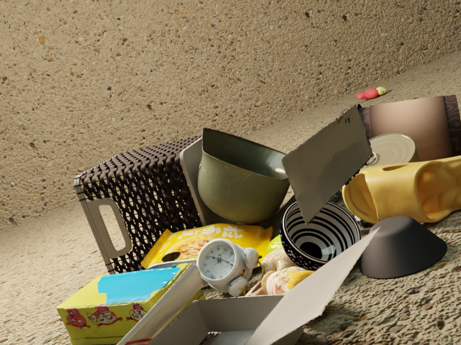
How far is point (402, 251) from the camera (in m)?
0.716
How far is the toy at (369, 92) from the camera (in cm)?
239.0
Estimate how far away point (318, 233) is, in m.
0.770
